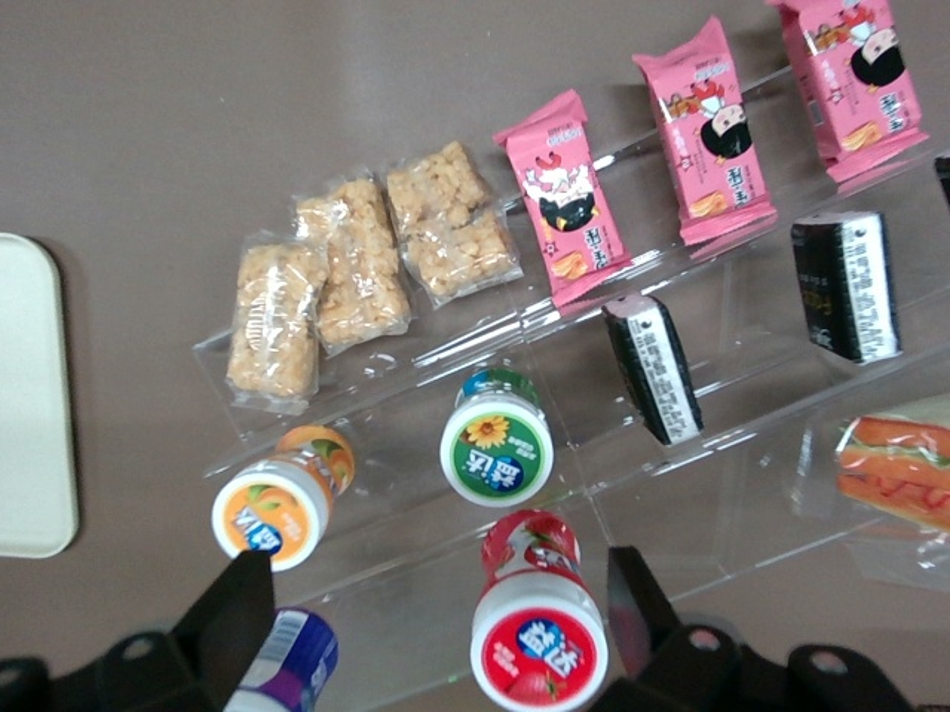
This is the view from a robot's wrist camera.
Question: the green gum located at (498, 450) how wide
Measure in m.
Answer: 0.054 m

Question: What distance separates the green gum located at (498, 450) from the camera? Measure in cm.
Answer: 27.5 cm

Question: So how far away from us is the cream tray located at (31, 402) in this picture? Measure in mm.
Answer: 458 mm

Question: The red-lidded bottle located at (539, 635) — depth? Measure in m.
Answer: 0.223 m

